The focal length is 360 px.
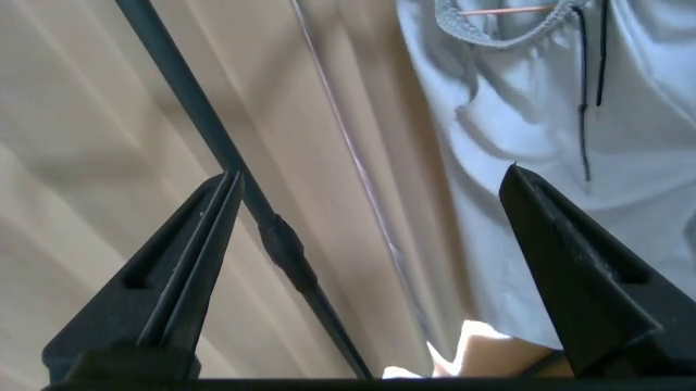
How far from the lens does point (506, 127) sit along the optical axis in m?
0.39

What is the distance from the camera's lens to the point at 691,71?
268 mm

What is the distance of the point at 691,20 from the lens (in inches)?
9.97

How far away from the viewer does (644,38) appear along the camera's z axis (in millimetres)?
272

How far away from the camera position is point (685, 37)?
0.26m

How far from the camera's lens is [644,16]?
0.872 ft
